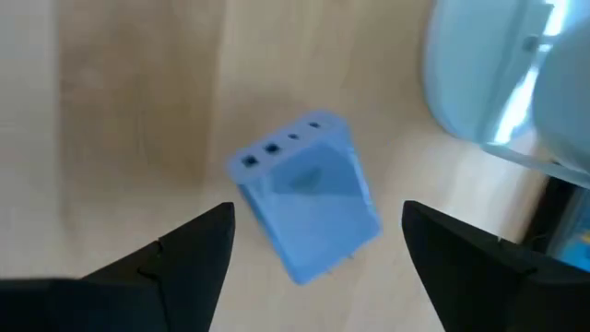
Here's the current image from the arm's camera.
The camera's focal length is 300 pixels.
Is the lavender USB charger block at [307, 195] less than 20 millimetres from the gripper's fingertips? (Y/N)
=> Y
